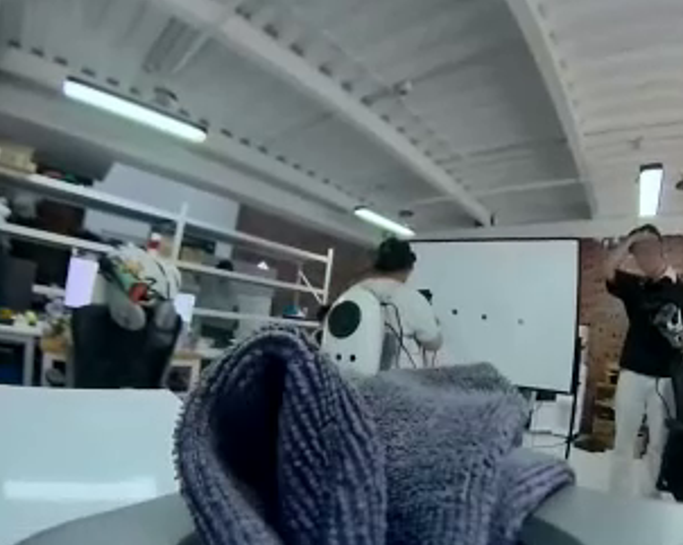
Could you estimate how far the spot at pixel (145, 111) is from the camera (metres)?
2.32 metres
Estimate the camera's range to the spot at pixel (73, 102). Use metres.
2.66 metres
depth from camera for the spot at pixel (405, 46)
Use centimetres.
206 centimetres
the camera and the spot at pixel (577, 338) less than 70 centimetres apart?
no
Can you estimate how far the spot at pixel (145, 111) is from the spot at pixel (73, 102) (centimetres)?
120 centimetres
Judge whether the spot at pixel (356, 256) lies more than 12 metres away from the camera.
no
